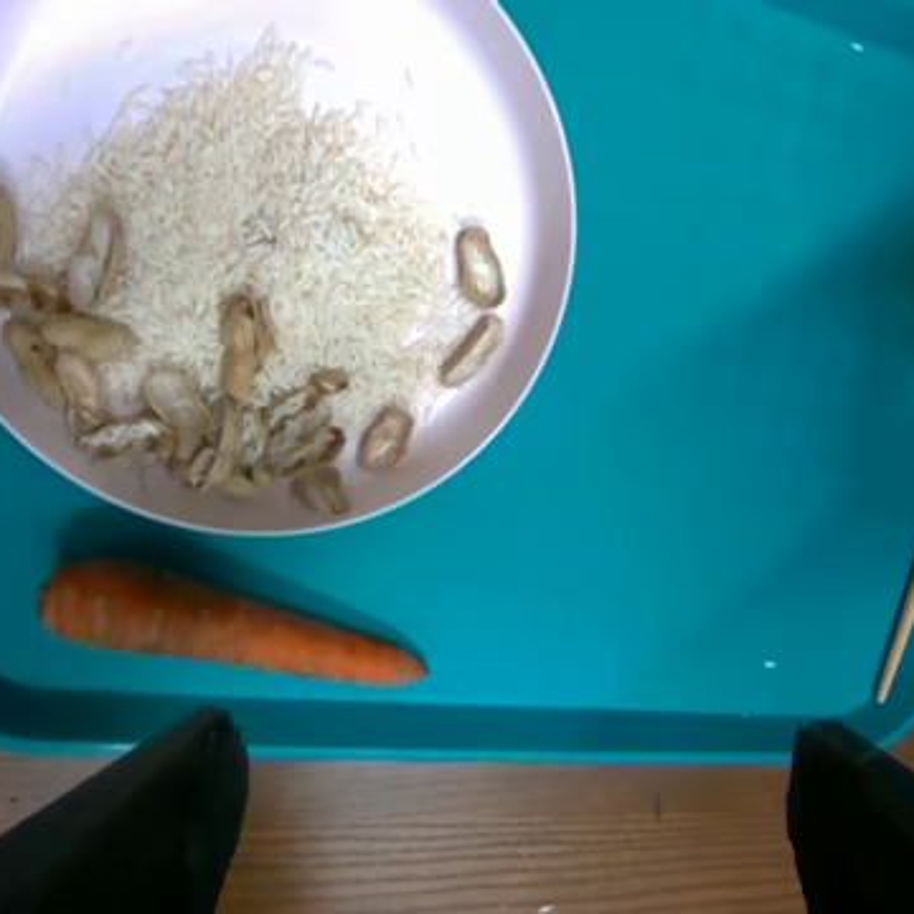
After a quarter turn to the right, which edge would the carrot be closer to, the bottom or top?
top
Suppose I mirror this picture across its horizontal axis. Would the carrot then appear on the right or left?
left
